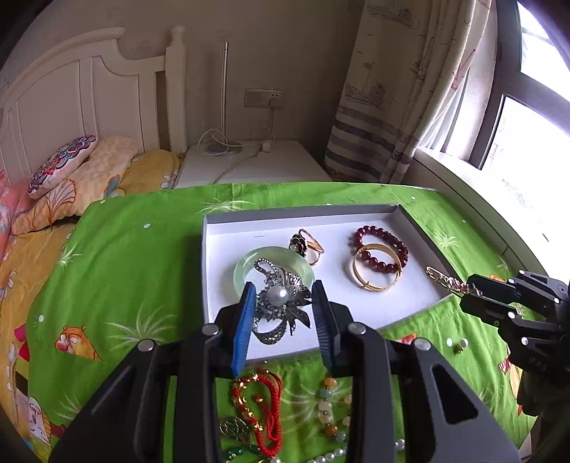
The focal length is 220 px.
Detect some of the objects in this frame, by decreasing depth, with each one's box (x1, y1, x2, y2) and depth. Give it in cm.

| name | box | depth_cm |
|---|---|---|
| patterned pillow | [118, 150, 180, 194] | 66.7 |
| dark red bead bracelet | [353, 225, 409, 273] | 26.3 |
| white shallow box | [202, 204, 457, 360] | 25.5 |
| green jade bangle | [233, 246, 315, 297] | 22.5 |

